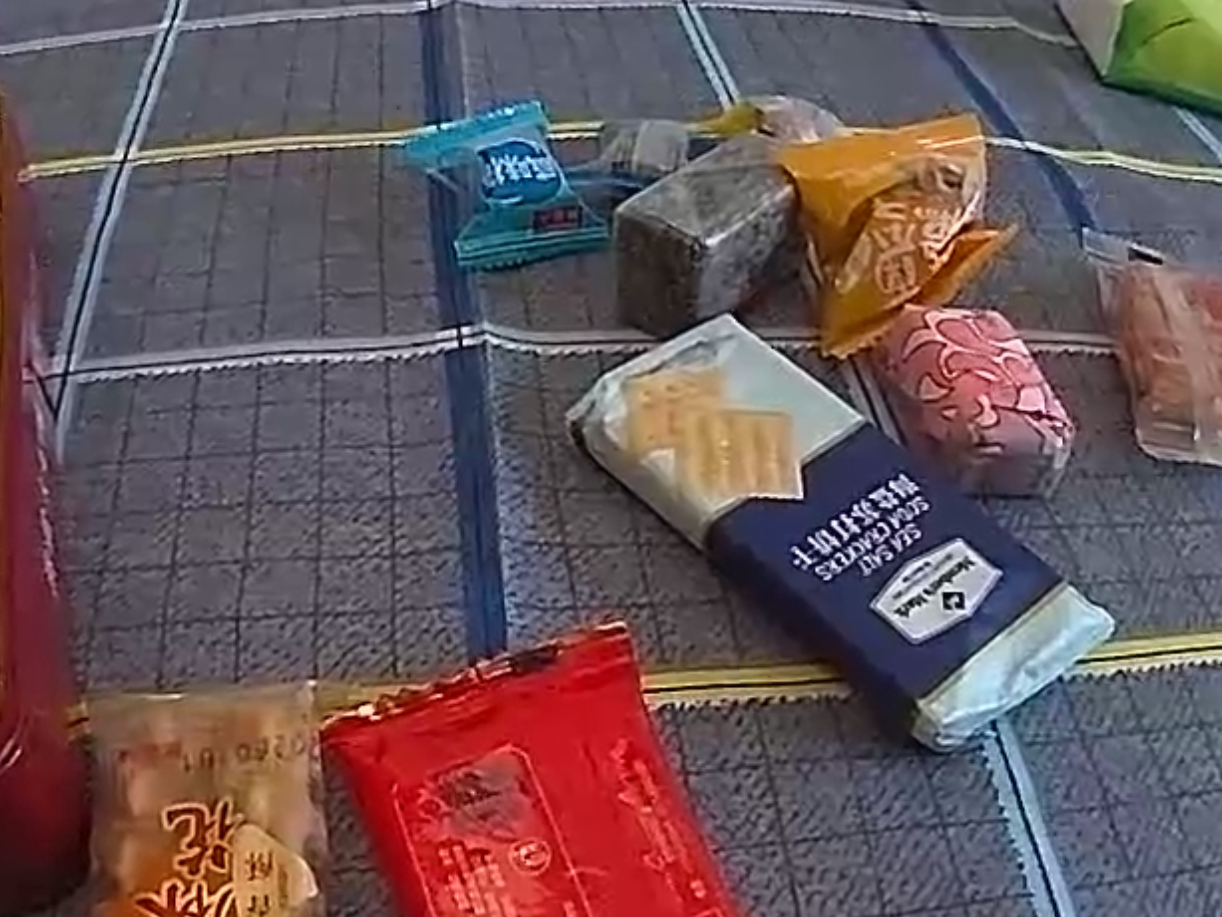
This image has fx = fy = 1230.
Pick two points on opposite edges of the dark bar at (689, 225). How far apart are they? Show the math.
Actual size ~ 3.9 cm
Opposite edges: (663, 178), (737, 310)
Size in pixels = sqrt((737 - 663)**2 + (310 - 178)**2) = 151 px
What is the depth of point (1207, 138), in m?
0.403
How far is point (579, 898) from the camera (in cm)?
20.4
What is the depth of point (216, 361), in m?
0.313
